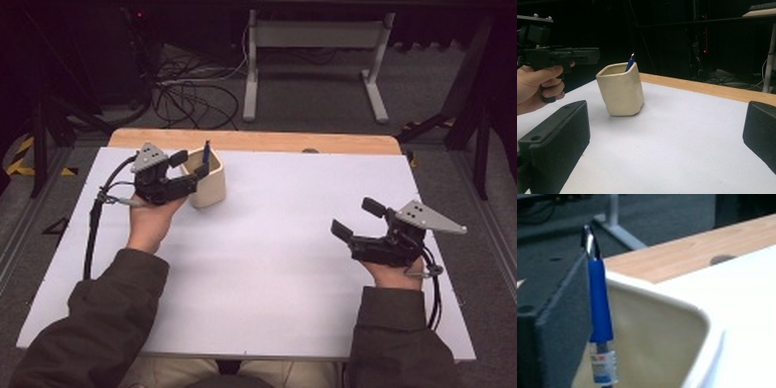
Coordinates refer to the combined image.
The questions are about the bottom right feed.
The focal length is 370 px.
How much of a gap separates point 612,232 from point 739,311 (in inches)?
61.02

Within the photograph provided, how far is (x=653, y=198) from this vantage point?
233.2 centimetres

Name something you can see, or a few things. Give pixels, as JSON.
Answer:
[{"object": "blue pen", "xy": [599, 311]}]

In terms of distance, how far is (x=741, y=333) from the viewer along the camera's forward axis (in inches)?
12.68

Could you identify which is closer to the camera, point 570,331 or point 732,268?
point 570,331

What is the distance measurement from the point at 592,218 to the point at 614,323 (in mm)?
1908

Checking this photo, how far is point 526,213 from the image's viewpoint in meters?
2.058

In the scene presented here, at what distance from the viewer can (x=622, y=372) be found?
0.215 meters

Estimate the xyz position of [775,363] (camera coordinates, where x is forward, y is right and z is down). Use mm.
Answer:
(292, 105, 59)

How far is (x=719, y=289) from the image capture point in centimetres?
37.7

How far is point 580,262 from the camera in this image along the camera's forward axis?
10.3 cm

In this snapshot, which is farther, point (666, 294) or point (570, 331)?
point (666, 294)

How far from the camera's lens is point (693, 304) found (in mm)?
168

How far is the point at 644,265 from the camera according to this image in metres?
0.439

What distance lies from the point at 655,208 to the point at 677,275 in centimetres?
184.2

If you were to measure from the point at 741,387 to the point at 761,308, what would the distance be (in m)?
0.108

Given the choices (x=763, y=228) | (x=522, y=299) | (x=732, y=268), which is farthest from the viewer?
(x=763, y=228)

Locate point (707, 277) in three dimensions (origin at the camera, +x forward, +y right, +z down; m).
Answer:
(0.394, 0.066, -0.015)
